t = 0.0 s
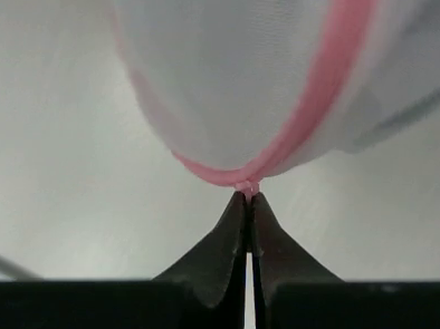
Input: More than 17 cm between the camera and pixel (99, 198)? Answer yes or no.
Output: yes
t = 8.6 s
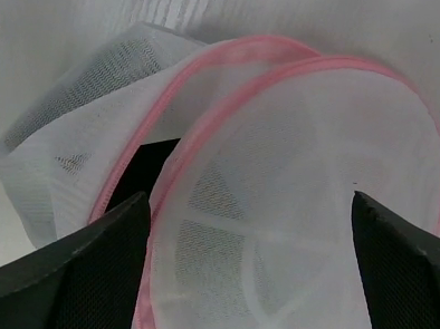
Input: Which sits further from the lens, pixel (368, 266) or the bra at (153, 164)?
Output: the bra at (153, 164)
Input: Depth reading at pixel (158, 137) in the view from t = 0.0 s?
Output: 23.7 cm
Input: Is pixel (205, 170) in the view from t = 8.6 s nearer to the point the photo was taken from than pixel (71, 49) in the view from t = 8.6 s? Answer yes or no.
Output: yes
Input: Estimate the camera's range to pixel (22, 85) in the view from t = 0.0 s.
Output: 24.6 cm
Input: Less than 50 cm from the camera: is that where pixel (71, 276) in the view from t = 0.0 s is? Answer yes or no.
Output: yes
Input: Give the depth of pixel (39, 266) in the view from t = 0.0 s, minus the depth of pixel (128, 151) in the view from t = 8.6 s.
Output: 15.3 cm
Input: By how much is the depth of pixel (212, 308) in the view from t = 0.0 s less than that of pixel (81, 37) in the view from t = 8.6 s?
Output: 18.6 cm
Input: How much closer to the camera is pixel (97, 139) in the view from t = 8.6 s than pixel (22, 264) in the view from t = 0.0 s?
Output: 14.8 cm
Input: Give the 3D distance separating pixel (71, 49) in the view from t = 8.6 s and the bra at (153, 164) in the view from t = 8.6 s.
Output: 11.2 cm
